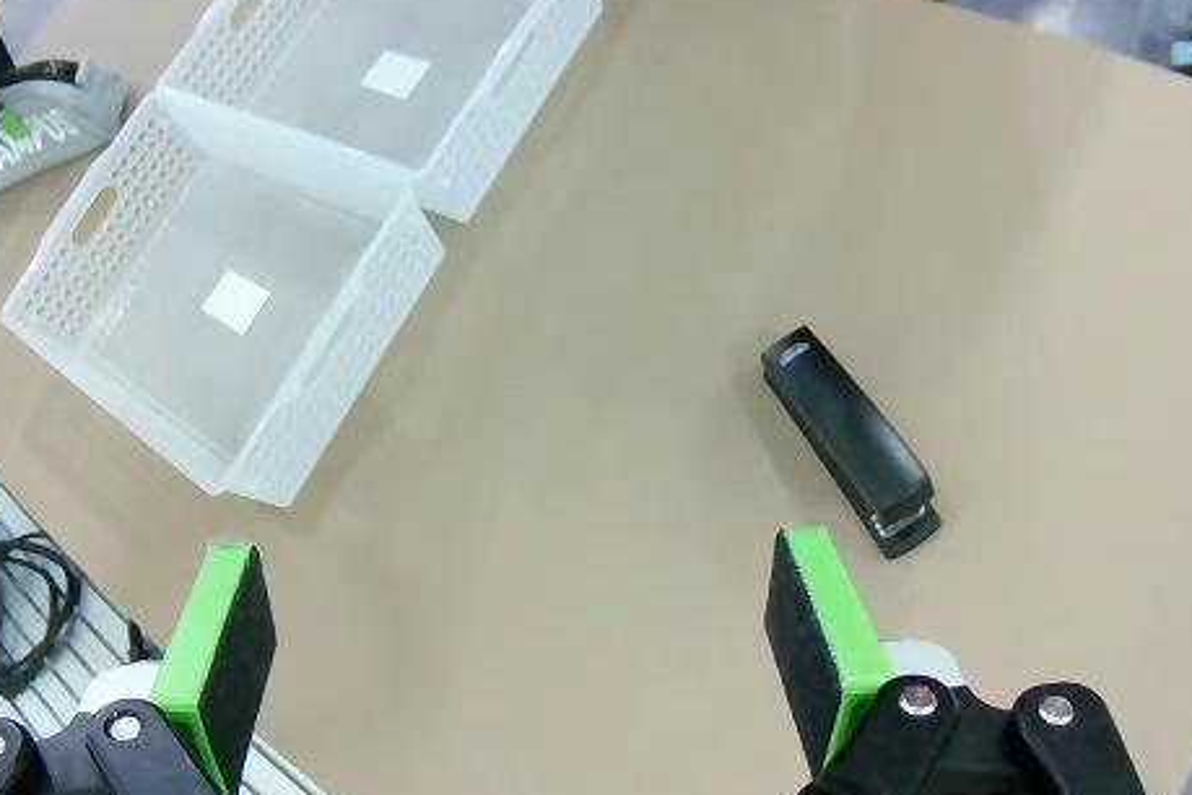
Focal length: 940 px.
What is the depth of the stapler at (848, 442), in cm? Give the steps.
Real size: about 3.4 cm
Edge pixels: (821, 461), (884, 418)
Size in the image = sqrt((884 - 821)^2 + (461 - 418)^2) = 76 px
Distance = focal length * real size / size in the image = 940 * 3.4 / 76 = 42.1 cm
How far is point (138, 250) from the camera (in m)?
0.714
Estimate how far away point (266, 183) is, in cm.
69.6
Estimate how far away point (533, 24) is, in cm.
57.4
